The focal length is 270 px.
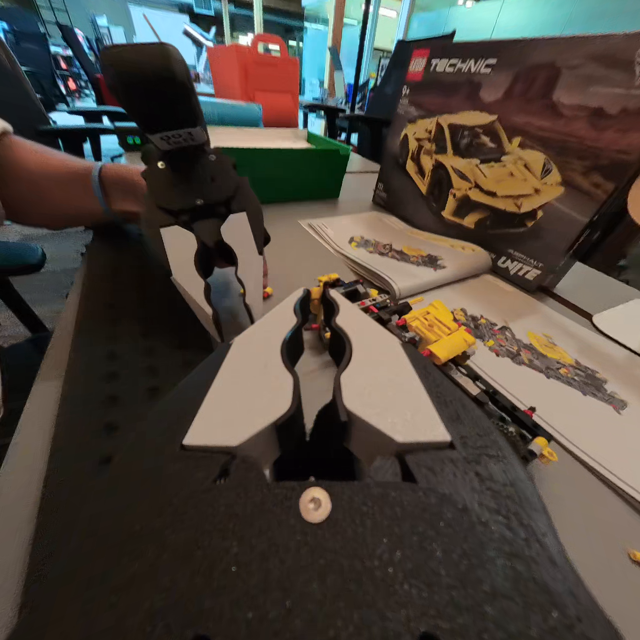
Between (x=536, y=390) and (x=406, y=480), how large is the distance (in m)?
0.264

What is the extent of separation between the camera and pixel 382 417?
0.070m

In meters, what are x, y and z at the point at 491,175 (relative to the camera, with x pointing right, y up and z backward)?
(0.250, 0.211, -0.391)

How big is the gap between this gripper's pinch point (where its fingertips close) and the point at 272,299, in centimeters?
17.4

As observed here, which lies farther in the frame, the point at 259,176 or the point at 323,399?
the point at 259,176

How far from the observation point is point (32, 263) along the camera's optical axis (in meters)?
0.366

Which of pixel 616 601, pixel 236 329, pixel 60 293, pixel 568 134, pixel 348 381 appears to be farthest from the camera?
pixel 60 293

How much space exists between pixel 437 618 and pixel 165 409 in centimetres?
7.0

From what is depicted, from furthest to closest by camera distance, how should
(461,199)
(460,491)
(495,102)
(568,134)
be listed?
(461,199)
(495,102)
(568,134)
(460,491)

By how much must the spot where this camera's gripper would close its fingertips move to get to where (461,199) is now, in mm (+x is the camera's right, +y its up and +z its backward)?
(231, 181, -283)

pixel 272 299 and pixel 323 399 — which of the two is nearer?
pixel 323 399

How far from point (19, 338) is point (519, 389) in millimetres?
1614

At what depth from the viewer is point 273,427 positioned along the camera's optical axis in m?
0.068

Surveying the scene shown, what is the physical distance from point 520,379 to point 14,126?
1.525m

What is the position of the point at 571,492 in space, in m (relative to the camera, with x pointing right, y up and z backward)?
(0.175, -0.120, -0.187)

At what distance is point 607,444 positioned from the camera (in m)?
0.215

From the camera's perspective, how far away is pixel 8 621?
121 mm

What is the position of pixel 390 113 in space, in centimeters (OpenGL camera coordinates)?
(35.1, 102.7, -133.8)

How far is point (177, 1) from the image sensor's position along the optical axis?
444.3 centimetres

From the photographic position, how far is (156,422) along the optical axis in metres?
0.069

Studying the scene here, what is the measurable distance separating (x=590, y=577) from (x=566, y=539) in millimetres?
17

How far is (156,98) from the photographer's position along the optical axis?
0.510 feet

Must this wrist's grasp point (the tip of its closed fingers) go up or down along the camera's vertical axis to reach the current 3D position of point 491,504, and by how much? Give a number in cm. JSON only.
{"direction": "down", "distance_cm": 5.2}

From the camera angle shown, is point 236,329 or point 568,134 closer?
point 236,329

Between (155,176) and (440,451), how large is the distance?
0.268 meters

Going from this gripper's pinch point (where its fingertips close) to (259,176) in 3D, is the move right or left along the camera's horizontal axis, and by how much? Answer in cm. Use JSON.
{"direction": "left", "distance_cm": 11.3}

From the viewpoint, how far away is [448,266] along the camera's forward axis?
0.370 metres
